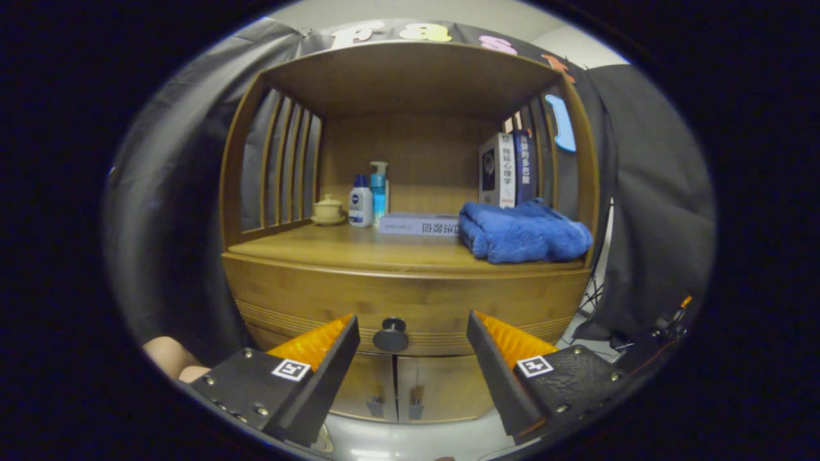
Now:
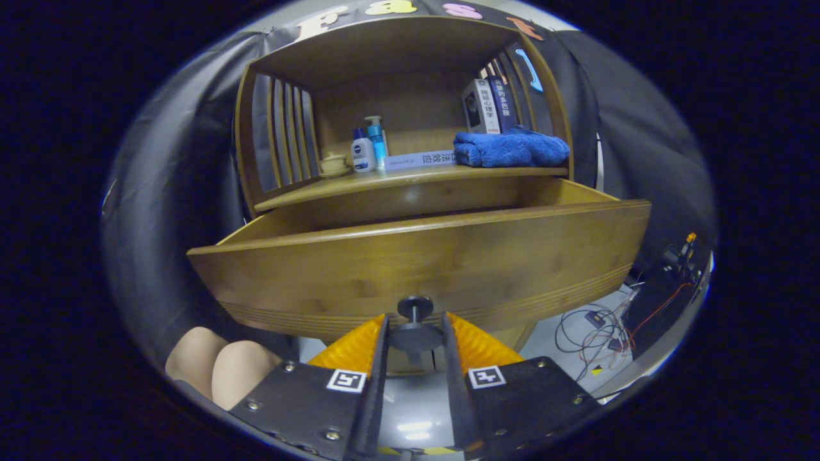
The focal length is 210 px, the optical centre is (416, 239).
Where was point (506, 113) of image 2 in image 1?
[526, 180]
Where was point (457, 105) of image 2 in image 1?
[472, 160]
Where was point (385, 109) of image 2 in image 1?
[395, 154]
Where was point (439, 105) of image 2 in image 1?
[453, 158]
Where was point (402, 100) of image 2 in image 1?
[415, 147]
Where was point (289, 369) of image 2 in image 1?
on the gripper
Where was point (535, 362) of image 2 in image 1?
on the gripper
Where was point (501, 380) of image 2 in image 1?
on the gripper
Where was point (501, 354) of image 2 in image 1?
on the gripper
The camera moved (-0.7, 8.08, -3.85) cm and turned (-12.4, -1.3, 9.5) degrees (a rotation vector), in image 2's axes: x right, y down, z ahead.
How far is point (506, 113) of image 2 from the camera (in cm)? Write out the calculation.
Same point in image 1: (526, 180)
Lens distortion: too large to triangulate
Estimated depth ≈ 35.5 cm
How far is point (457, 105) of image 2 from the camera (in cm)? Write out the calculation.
Same point in image 1: (472, 160)
Lens distortion: too large to triangulate
Estimated depth ≈ 49.6 cm
